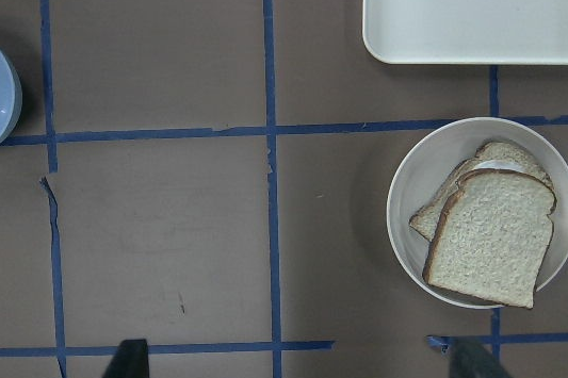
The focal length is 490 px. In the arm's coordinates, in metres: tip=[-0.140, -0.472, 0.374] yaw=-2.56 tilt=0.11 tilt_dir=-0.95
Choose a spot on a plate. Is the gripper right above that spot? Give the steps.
Plate: at (403, 237)
Going straight down, the gripper lands at: (273, 227)
Gap right in the image ≈ 0.138 m
Gap up in the image ≈ -0.013 m
Image right, in the arm's axes = (cos(yaw), sin(yaw)) = (cos(-2.56), sin(-2.56)) = (-0.836, -0.549)
Image up, in the arm's axes = (-sin(yaw), cos(yaw)) = (0.549, -0.836)
Move = gap right × image right + gap up × image up = 0.138 × (-0.836, -0.549) + (-0.013) × (0.549, -0.836) = (-0.123, -0.065) m
New position = tip + move = (-0.140, -0.472) + (-0.123, -0.065) = (-0.263, -0.537) m
Length of the move = √((-0.123)² + (-0.065)²) = 0.139 m
Lined up (within 0.02 m)? 0.139 ≥ 0.02, so no
